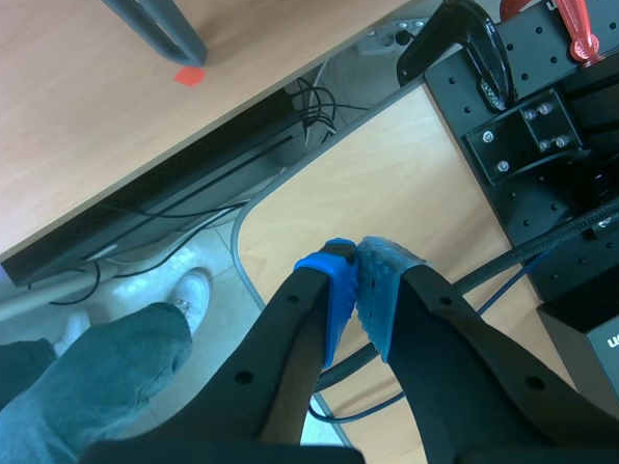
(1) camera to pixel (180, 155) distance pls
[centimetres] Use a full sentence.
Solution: The range from the camera to pixel (180, 155) is 54.6 centimetres.
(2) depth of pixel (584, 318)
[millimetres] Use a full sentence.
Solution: In camera coordinates, pixel (584, 318) has a depth of 340 millimetres.
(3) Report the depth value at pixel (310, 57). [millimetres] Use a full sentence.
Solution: In this image, the depth of pixel (310, 57) is roughly 391 millimetres.
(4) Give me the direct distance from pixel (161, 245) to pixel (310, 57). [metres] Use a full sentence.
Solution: The direct distance between pixel (161, 245) and pixel (310, 57) works out to 0.888 metres.
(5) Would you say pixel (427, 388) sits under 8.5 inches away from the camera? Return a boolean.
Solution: true
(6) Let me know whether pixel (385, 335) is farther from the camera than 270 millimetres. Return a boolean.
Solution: false
